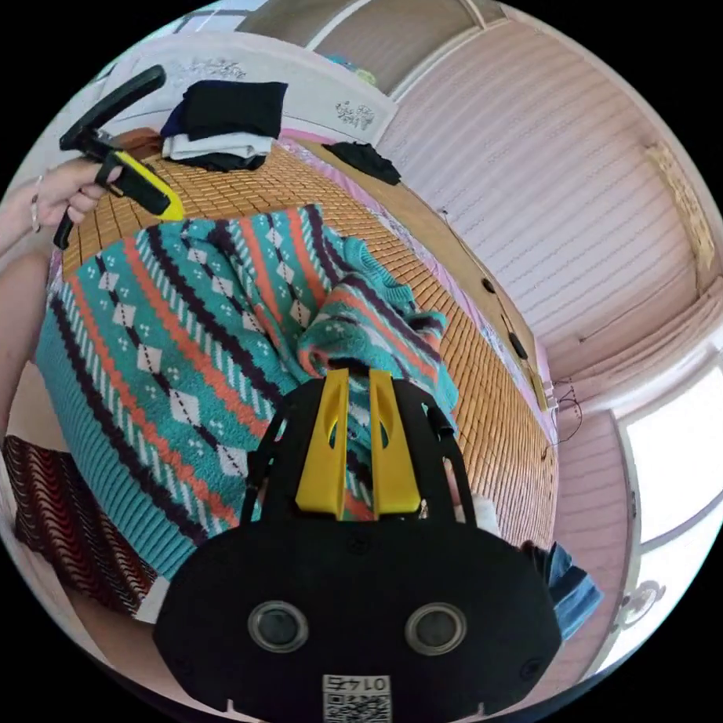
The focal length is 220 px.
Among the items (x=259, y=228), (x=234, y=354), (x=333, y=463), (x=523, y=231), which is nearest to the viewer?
(x=333, y=463)

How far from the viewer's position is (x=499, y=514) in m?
0.38

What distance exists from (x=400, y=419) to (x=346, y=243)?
49.2 centimetres

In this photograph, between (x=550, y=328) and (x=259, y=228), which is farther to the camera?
(x=550, y=328)

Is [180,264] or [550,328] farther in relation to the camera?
[550,328]

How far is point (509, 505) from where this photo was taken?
42.1 centimetres

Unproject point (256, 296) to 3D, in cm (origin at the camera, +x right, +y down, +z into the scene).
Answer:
(-14.9, -9.3, 28.4)

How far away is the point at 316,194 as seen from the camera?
1.910 feet

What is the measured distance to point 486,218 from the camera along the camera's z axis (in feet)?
4.31

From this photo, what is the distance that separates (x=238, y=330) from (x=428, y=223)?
127.1 cm

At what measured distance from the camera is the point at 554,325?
1.39 metres

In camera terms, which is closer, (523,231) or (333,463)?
(333,463)

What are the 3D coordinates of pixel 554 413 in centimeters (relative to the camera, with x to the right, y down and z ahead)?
(108.4, 28.0, 92.5)

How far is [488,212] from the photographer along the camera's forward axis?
127.9 cm

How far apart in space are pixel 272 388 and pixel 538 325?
2.02 m

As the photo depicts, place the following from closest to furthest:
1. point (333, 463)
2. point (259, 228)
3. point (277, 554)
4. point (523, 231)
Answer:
1. point (277, 554)
2. point (333, 463)
3. point (259, 228)
4. point (523, 231)

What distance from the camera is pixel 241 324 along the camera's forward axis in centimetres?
26.8

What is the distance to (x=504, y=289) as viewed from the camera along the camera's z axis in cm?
150.4

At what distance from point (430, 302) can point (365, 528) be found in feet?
2.12

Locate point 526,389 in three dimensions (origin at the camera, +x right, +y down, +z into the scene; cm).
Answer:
(74.7, 11.8, 82.2)

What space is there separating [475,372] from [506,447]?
239 millimetres

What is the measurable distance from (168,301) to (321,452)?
0.980ft

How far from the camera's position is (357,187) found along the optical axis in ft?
2.71
